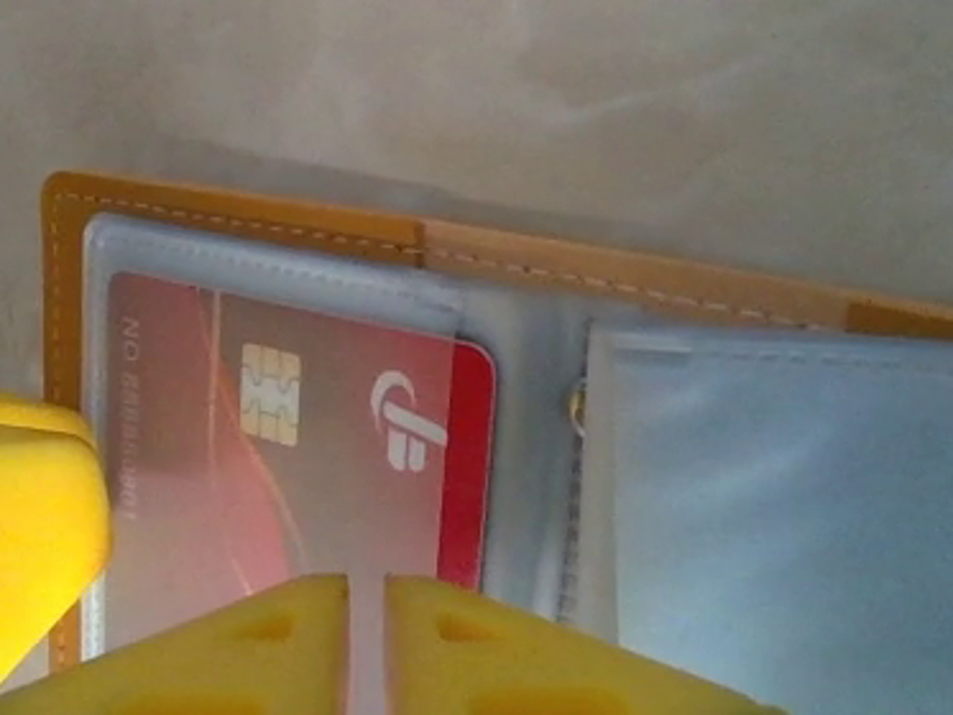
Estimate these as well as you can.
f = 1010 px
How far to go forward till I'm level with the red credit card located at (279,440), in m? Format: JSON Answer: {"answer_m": 0.028}
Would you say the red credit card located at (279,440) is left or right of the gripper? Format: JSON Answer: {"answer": "left"}
